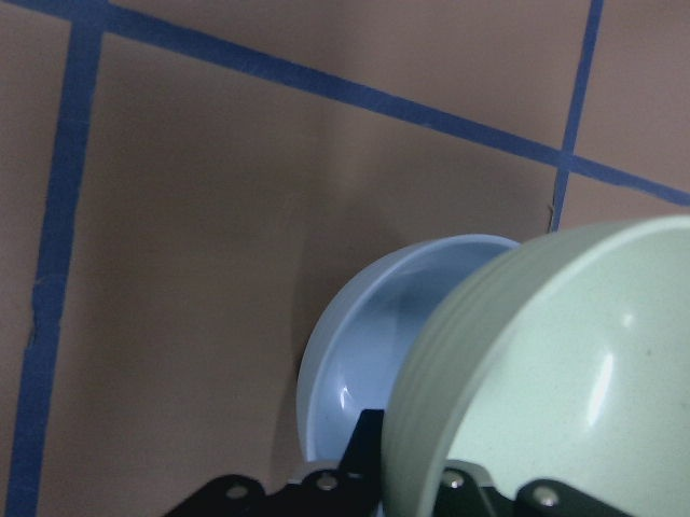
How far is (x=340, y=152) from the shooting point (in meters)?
0.220

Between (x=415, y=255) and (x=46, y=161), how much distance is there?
132mm

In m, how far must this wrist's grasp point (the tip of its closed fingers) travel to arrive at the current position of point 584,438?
0.064

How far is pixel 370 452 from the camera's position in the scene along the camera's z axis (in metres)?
0.129

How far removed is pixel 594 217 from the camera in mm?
301

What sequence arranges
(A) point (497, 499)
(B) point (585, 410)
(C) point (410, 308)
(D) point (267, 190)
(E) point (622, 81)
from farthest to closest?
(E) point (622, 81), (C) point (410, 308), (D) point (267, 190), (B) point (585, 410), (A) point (497, 499)

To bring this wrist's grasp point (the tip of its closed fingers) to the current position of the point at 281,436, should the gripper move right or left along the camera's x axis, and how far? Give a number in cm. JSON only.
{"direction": "left", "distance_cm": 4.2}

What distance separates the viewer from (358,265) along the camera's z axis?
0.231 meters

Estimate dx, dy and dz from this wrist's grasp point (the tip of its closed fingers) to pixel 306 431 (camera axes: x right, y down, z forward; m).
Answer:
(-0.026, 0.000, 0.008)

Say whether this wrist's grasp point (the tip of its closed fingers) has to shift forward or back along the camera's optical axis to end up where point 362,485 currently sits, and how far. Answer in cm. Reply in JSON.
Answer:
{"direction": "back", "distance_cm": 4.9}

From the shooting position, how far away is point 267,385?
0.723 ft

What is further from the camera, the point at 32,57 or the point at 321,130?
the point at 321,130

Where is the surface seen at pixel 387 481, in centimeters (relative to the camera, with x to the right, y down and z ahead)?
(0.9, 5.1, 11.6)

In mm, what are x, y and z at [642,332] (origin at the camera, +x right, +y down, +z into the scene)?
(90, 22, 153)

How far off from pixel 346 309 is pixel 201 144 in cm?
8.6

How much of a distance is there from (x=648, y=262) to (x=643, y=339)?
0.031 m

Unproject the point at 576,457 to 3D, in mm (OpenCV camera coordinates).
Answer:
(74, 63, 161)

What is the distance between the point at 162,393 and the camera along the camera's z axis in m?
0.201

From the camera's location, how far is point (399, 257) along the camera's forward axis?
0.179 m

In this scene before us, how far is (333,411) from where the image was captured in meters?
0.219

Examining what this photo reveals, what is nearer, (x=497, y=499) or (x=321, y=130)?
(x=497, y=499)

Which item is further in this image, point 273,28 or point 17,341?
point 273,28

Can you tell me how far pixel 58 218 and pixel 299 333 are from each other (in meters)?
0.104

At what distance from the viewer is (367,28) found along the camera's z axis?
0.217 meters

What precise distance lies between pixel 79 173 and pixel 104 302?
0.156ft

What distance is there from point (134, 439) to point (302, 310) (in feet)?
0.278

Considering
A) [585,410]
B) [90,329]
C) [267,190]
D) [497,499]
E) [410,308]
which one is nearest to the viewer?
[497,499]
